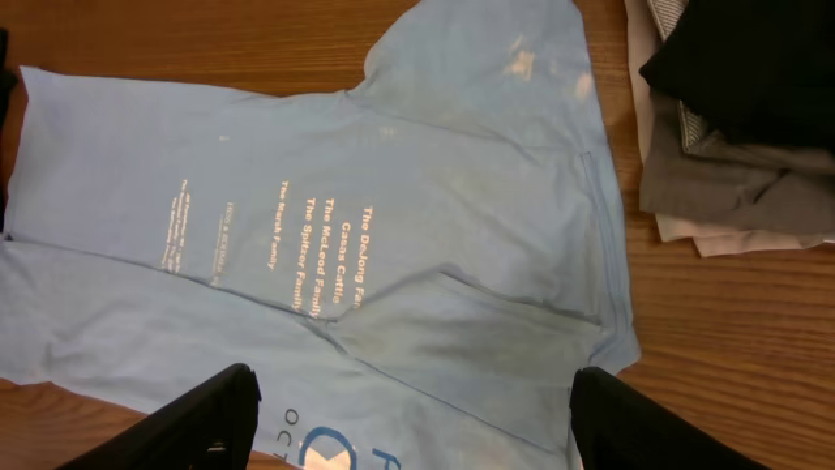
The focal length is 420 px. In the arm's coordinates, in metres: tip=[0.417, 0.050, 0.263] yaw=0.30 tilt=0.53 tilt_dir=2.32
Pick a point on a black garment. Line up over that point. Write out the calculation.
Black garment: at (744, 60)
Where the gripper would land: (494, 289)
Gap right in the image ≈ 0.127 m
Gap up in the image ≈ 0.124 m
Image right, in the arm's axes = (cos(yaw), sin(yaw)) = (cos(0.30), sin(0.30)) = (0.955, 0.296)
Image up, in the arm's axes = (-sin(yaw), cos(yaw)) = (-0.296, 0.955)
Move = gap right × image right + gap up × image up = 0.127 × (0.955, 0.296) + 0.124 × (-0.296, 0.955) = (0.085, 0.156) m
New position = tip + move = (0.417, 0.050) + (0.085, 0.156) = (0.502, 0.206) m
Distance to move = √(0.085² + 0.156²) = 0.178 m
Already lined up (within 0.02 m)? 0.178 ≥ 0.02, so no
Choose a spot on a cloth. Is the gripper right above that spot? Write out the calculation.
Cloth: at (720, 240)
Where the gripper would land: (494, 289)
Gap right in the image ≈ 0.159 m
Gap up in the image ≈ 0.041 m
Image right, in the arm's axes = (cos(yaw), sin(yaw)) = (cos(0.30), sin(0.30)) = (0.955, 0.296)
Image up, in the arm's axes = (-sin(yaw), cos(yaw)) = (-0.296, 0.955)
Move = gap right × image right + gap up × image up = 0.159 × (0.955, 0.296) + 0.041 × (-0.296, 0.955) = (0.140, 0.086) m
New position = tip + move = (0.417, 0.050) + (0.140, 0.086) = (0.557, 0.136) m
Distance to move = √(0.140² + 0.086²) = 0.164 m
Lined up (within 0.02 m)? 0.164 ≥ 0.02, so no
